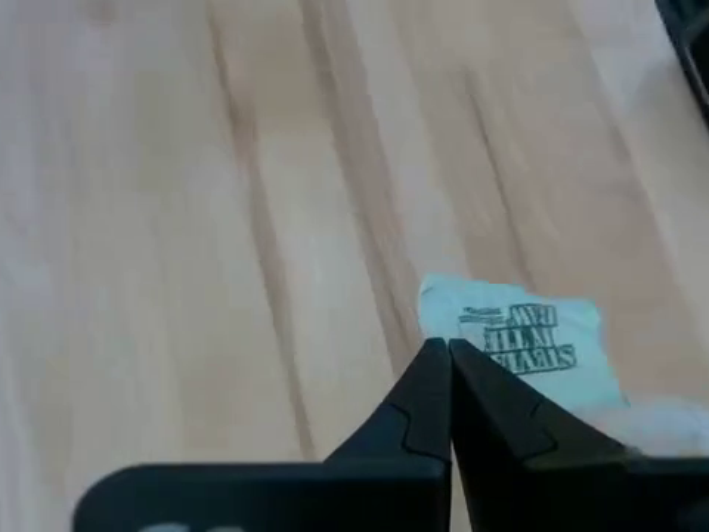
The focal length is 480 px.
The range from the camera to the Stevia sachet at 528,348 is 0.107 meters.
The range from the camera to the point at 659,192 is 0.209 meters.
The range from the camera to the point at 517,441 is 0.061 meters.
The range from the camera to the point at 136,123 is 0.238 meters.
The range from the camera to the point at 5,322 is 0.221 meters.
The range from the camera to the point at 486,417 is 0.070 meters.
